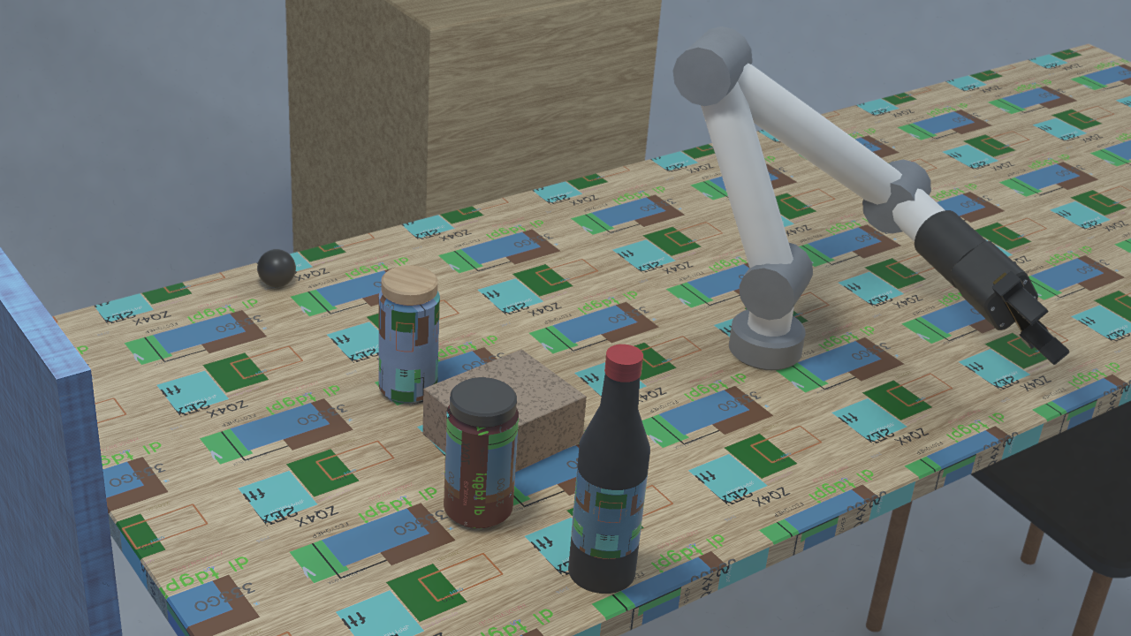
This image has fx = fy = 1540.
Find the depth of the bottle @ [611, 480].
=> I'd say 4.2 feet.
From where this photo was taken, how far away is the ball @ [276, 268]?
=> It's about 5.6 feet away.
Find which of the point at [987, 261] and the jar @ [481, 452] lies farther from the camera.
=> The point at [987, 261], it's more distant.
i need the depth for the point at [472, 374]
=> I'd estimate 4.9 feet.
